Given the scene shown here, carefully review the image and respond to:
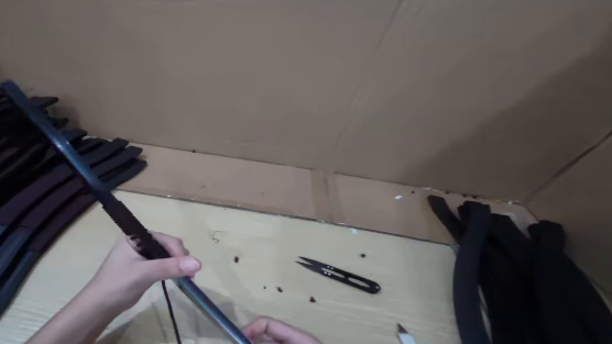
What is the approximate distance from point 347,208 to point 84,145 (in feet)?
1.477

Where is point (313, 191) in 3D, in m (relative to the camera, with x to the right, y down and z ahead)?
(0.008, 0.043, 0.607)

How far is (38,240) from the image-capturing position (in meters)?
0.337

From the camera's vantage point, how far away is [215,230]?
453mm

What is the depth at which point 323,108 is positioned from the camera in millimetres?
581

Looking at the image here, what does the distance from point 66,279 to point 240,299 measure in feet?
0.663

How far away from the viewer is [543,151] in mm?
656

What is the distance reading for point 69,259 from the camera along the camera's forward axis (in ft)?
1.147

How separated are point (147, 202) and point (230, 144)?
0.214 m

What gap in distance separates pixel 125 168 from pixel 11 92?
1.107 feet

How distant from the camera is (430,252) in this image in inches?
21.26

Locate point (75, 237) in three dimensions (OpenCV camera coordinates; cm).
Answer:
(-28.7, 10.9, 37.3)

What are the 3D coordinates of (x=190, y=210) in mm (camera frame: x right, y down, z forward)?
(-169, 75, 478)

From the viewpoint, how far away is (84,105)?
0.539m

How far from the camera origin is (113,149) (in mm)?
531

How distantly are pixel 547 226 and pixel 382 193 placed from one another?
0.230m

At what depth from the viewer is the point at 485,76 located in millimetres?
559
